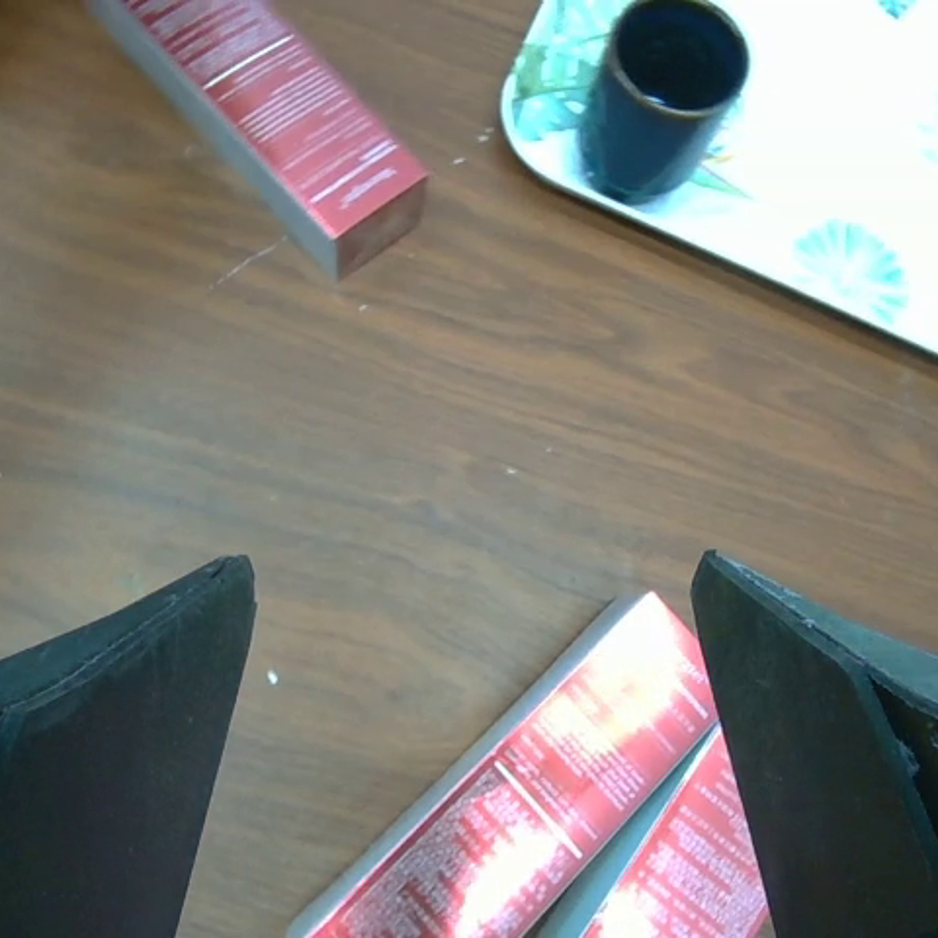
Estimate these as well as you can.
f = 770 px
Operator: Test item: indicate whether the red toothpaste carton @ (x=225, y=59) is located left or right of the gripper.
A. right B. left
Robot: B
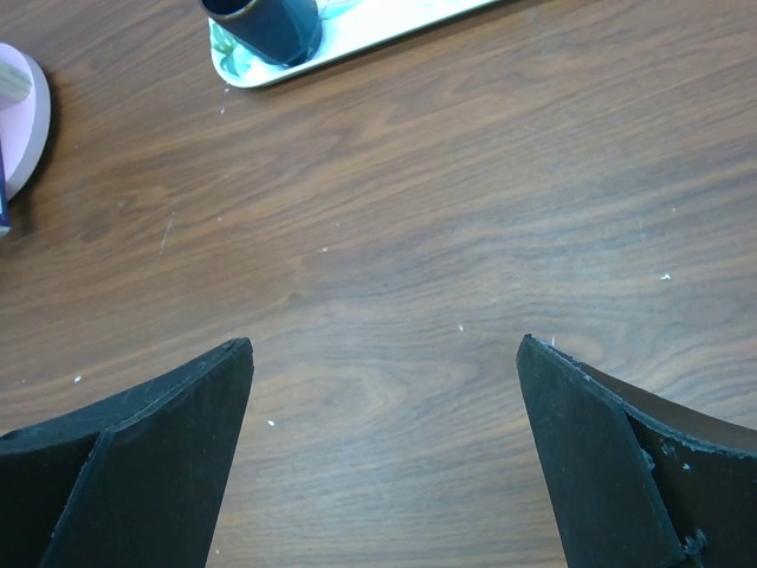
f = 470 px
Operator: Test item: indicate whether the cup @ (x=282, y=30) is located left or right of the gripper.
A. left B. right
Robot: A
